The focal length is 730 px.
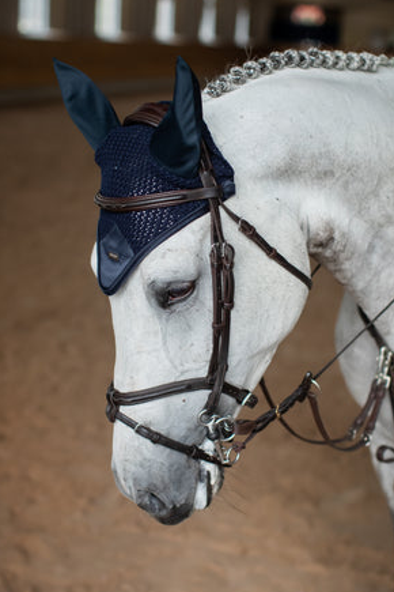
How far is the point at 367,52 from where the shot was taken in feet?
5.60

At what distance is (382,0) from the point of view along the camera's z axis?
29713 millimetres

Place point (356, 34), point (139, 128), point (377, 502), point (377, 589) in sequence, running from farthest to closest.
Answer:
point (356, 34), point (377, 502), point (377, 589), point (139, 128)

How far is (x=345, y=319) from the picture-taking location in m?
1.96

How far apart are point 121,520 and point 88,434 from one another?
2.81 feet

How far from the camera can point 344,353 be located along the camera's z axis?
1.95 metres

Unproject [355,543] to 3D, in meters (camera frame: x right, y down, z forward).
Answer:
(0.77, 1.20, 3.52)

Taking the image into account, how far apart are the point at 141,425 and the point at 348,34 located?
31827 mm

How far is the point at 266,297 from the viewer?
4.76ft

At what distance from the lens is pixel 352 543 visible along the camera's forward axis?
3517 mm

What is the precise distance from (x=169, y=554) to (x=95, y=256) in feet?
7.83

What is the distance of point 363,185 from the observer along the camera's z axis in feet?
5.01

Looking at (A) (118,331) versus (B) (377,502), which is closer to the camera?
(A) (118,331)

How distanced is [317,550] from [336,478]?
688mm

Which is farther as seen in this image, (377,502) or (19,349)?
(19,349)

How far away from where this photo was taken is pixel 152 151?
1347mm

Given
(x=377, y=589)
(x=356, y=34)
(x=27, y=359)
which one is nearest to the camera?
(x=377, y=589)

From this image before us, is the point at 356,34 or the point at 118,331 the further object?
the point at 356,34

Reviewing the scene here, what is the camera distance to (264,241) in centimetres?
141

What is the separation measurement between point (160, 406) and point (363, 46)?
103cm

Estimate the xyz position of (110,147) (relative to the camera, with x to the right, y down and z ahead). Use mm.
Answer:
(-168, -289, 1419)

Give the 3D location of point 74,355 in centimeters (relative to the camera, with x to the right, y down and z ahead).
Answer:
(-91, 44, 544)

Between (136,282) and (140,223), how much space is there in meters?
0.11
